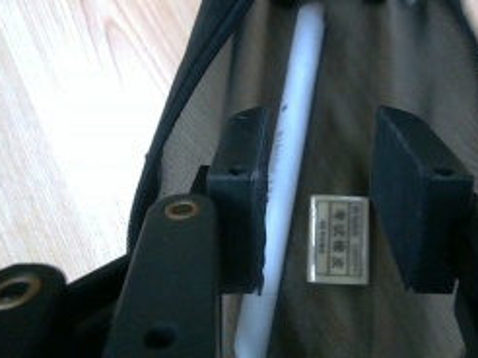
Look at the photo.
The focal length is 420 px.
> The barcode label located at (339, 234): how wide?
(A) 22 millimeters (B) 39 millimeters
(A)
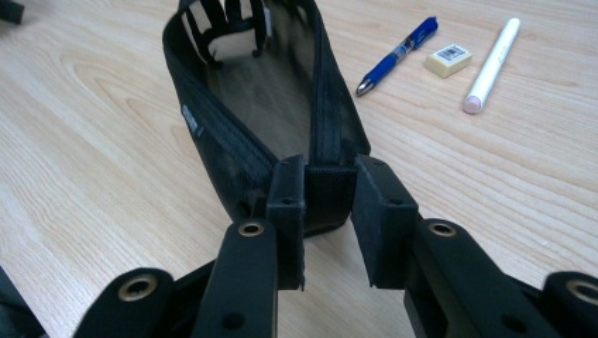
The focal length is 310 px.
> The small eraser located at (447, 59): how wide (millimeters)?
22 millimeters
